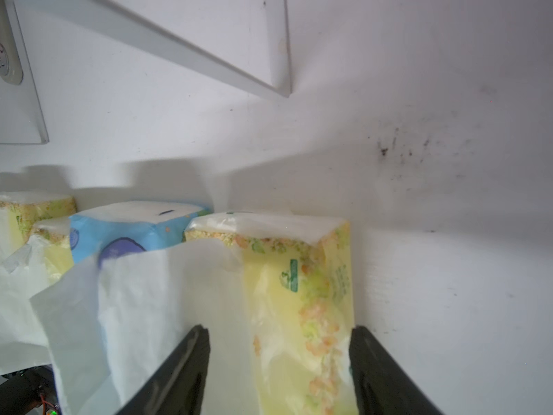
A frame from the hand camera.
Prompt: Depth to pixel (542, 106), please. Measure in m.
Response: About 0.100 metres

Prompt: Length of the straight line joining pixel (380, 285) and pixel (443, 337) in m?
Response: About 0.043 metres

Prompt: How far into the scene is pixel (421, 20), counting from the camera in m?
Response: About 0.109 metres

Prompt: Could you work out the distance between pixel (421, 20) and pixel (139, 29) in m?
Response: About 0.122 metres

